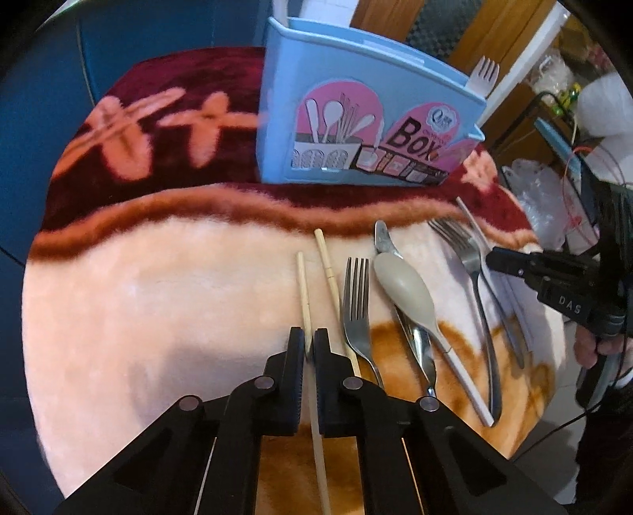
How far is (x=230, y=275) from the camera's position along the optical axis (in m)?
0.13

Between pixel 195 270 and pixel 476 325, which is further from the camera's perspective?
pixel 476 325

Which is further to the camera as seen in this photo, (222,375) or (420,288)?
(420,288)

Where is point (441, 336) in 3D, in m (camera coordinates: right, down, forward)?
(0.085, 0.043, 0.139)

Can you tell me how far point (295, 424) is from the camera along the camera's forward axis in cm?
6.5

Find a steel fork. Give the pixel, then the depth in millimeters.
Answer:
[356,309], 134 millimeters

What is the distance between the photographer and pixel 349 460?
107 millimetres

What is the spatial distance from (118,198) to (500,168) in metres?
0.70

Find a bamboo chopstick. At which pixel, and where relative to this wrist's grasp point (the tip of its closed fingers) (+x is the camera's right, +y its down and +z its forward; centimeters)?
(304,285), offset (-0.4, -2.7, 0.5)

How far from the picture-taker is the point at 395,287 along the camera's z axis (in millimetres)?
140

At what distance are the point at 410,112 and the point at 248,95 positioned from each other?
0.17 m

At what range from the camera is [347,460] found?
10.7 centimetres

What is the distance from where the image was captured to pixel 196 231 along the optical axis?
0.13m

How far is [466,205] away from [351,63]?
0.19m

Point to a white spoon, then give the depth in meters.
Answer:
(408, 289), 0.141 meters

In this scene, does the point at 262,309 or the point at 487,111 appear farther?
the point at 487,111

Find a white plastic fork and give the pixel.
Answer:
(484, 75)

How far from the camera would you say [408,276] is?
0.473 ft

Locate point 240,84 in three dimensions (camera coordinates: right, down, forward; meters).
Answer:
(-0.079, -0.207, 0.205)

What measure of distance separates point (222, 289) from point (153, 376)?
6.2cm

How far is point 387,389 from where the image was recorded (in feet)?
0.42
